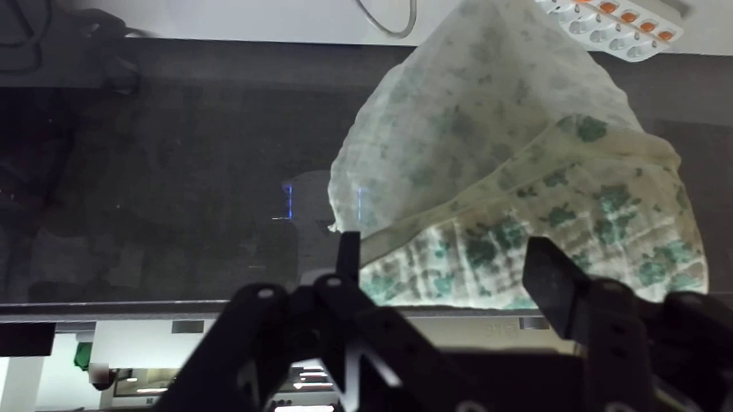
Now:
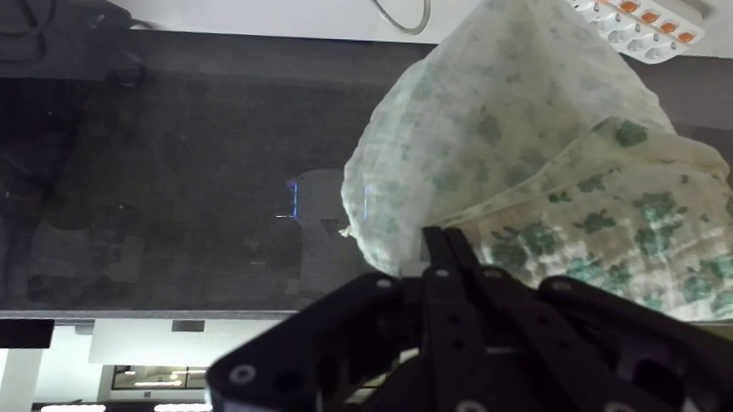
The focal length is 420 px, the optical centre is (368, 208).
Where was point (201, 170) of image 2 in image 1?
[196, 174]
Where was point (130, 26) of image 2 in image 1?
[125, 34]
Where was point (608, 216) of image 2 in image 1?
[570, 209]
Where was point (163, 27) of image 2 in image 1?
[157, 34]
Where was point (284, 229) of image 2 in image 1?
[280, 231]
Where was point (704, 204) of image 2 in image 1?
[656, 195]
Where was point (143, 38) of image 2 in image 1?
[137, 46]
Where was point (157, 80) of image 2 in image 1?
[151, 87]
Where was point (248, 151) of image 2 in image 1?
[242, 154]
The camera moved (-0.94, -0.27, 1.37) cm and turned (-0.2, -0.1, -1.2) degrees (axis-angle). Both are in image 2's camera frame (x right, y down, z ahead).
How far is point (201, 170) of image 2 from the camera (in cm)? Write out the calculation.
Same point in image 1: (196, 174)
Lens distortion: small
Corrected for the turn = (196, 174) rotated by (0.2, 0.1, 1.2) degrees = (198, 169)
Disparity in x = 198 − 201 = -3 px, too small to triangulate
Depth ≈ 57.8 cm
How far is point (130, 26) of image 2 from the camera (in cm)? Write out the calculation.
Same point in image 1: (125, 34)
Lens distortion: small
Corrected for the turn = (125, 34) rotated by (0.2, 0.1, 1.2) degrees = (129, 27)
Disparity in x = 129 − 130 = -1 px, too small to triangulate
Depth ≈ 60.5 cm
